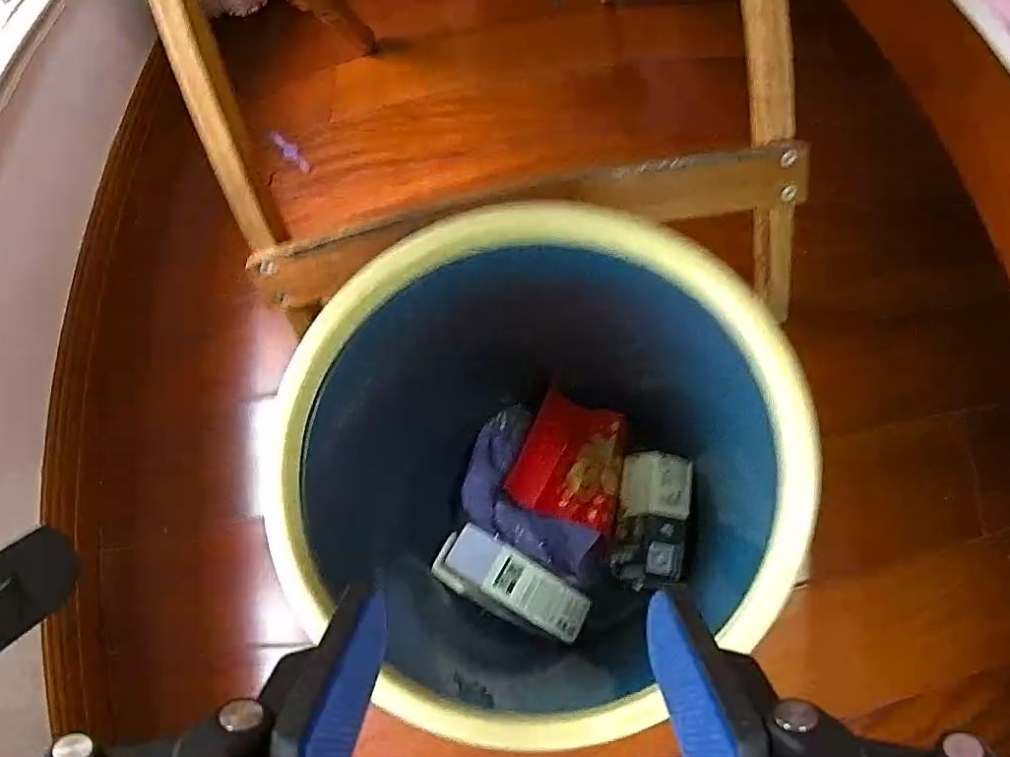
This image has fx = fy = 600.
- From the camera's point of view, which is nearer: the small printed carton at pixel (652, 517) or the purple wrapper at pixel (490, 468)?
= small printed carton
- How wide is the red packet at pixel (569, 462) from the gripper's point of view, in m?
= 0.076
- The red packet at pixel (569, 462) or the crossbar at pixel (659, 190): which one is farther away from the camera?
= red packet
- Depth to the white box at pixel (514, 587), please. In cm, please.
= 41.3
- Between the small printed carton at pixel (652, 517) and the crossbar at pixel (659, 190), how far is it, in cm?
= 22.4
